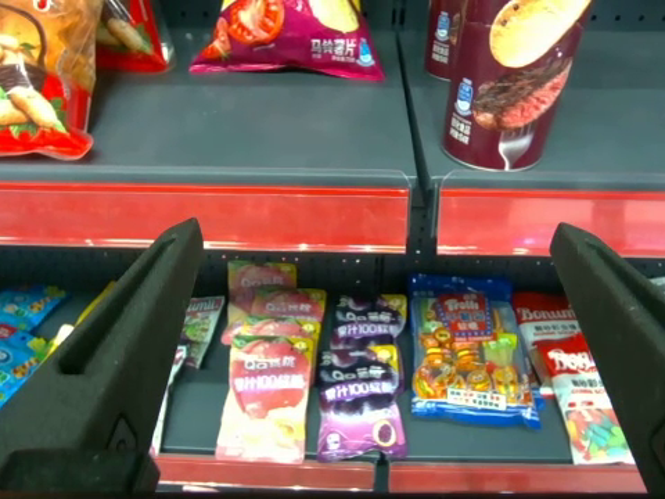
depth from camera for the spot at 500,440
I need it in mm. 554
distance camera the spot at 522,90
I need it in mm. 247
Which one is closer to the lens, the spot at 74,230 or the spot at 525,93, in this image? spot at 525,93
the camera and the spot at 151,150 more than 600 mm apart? No
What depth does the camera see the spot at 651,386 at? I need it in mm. 83
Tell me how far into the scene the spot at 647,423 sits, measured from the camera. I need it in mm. 85
